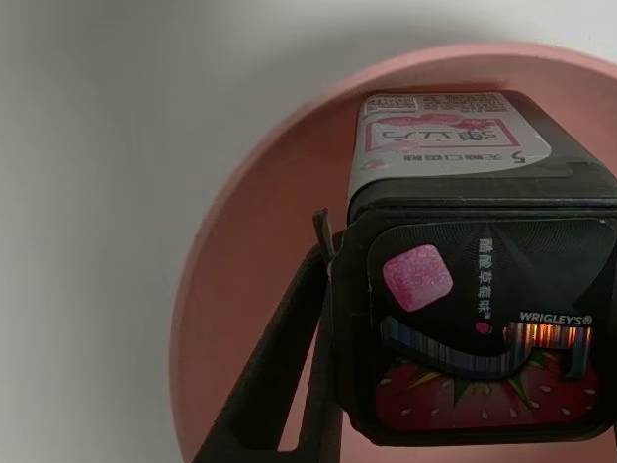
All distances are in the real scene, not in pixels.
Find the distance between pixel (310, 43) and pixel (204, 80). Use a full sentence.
The real-world distance between pixel (310, 43) and pixel (204, 80) is approximately 1.5in.
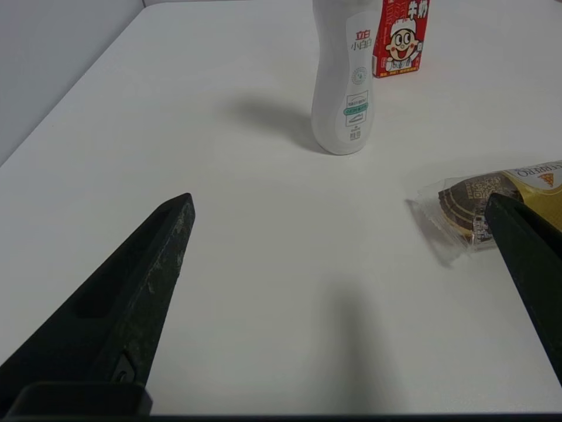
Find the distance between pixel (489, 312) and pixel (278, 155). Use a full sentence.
The real-world distance between pixel (489, 312) and pixel (278, 155) is approximately 8.7in.
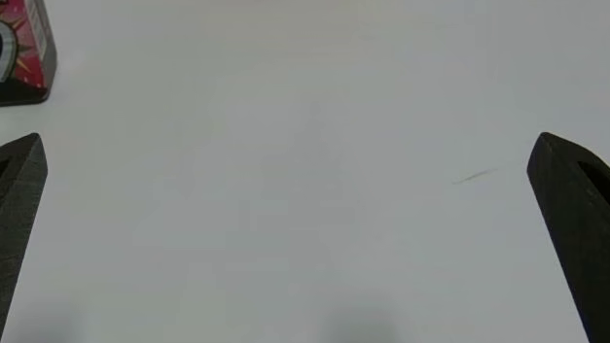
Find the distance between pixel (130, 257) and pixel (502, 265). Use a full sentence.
The real-world distance between pixel (130, 257) and pixel (502, 265) is approximately 5.4in.
